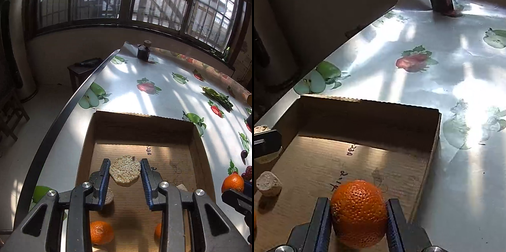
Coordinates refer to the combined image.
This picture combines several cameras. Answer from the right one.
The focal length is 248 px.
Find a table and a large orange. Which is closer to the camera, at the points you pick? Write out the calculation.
Table: at (500, 88), depth: about 30.8 cm
Large orange: at (359, 213), depth: about 11.2 cm
Compare the depths: 11.2 < 30.8
Closer to the camera: large orange
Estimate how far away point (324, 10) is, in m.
1.587
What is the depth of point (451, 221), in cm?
21.2
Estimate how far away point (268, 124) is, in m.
0.357
